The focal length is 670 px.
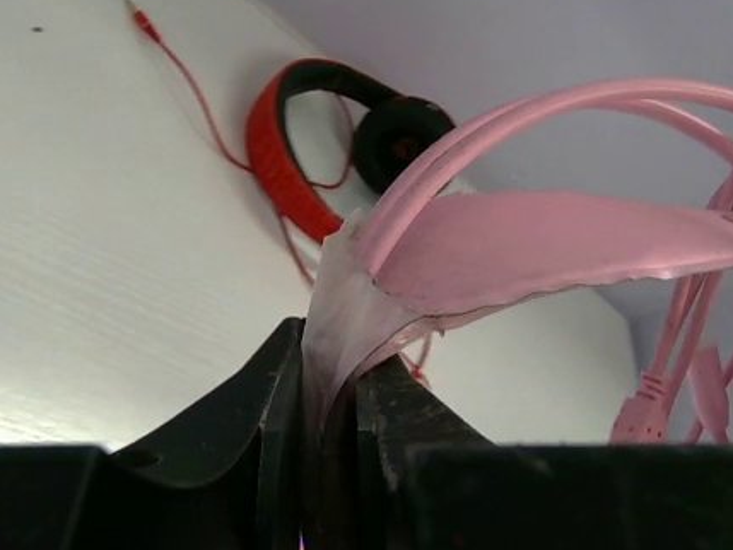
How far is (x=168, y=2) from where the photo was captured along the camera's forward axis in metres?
0.467

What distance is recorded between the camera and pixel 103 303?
13.87 inches

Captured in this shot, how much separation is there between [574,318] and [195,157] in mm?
529

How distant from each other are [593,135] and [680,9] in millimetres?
152

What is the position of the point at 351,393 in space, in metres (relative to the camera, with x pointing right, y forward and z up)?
(-0.003, 0.109, -0.019)

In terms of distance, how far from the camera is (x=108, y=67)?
40.8 centimetres

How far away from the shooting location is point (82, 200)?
0.363 meters

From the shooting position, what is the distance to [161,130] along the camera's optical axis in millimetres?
423

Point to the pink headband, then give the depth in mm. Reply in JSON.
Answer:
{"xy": [542, 243], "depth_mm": 129}

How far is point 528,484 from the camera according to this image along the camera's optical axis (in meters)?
0.033

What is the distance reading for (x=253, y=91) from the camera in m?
0.505

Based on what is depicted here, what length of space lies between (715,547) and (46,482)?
0.033 meters

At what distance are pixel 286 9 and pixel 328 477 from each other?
531mm

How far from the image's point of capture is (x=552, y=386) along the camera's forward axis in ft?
2.291

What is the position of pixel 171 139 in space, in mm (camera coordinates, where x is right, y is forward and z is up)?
(-125, 426, 88)

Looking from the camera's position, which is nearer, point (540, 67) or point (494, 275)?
point (494, 275)

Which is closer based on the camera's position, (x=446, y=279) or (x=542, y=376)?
(x=446, y=279)

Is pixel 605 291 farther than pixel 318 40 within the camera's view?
Yes
